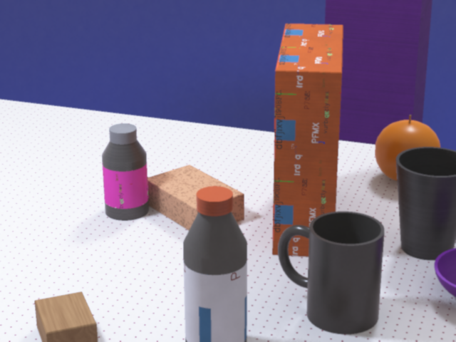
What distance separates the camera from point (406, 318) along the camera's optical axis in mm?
918

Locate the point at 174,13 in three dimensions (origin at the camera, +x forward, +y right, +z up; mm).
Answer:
(4278, -229, 677)

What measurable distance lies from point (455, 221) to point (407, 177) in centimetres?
7.2

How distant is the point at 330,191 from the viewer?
3.254 feet

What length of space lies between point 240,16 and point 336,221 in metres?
3.398

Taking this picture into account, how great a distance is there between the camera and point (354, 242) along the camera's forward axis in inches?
36.46

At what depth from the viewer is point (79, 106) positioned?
127.61 inches

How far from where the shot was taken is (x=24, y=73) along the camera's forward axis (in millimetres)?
3556

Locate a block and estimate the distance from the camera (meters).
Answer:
(65,319), 0.865 meters

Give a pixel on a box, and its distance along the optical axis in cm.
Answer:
(306, 128), 96.7 cm

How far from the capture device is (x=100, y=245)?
3.445 feet

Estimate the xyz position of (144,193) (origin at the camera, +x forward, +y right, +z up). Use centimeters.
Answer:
(110.3, -9.2, -2.5)

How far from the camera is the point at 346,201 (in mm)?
1145

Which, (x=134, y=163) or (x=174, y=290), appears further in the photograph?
(x=134, y=163)

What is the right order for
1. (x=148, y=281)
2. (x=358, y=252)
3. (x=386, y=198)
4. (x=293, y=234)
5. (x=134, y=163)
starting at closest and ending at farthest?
(x=358, y=252), (x=293, y=234), (x=148, y=281), (x=134, y=163), (x=386, y=198)

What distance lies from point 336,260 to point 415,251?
18.1 cm

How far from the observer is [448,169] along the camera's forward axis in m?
1.034

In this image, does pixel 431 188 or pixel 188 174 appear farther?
pixel 188 174

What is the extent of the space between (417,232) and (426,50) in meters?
1.491
